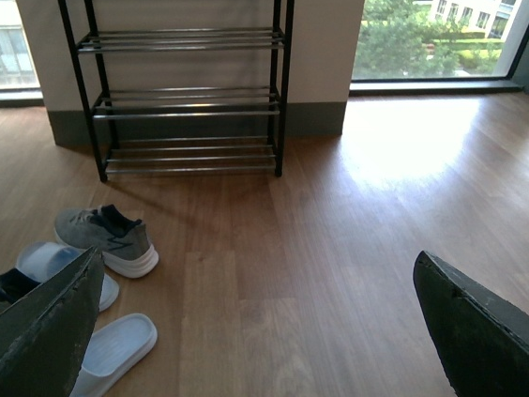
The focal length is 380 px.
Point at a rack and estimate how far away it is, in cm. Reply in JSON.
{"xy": [189, 155], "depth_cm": 117.6}
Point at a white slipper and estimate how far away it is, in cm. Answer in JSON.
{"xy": [114, 349], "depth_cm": 60.6}
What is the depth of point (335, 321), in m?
0.671
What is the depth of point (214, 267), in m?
0.777
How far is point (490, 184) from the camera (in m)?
1.023
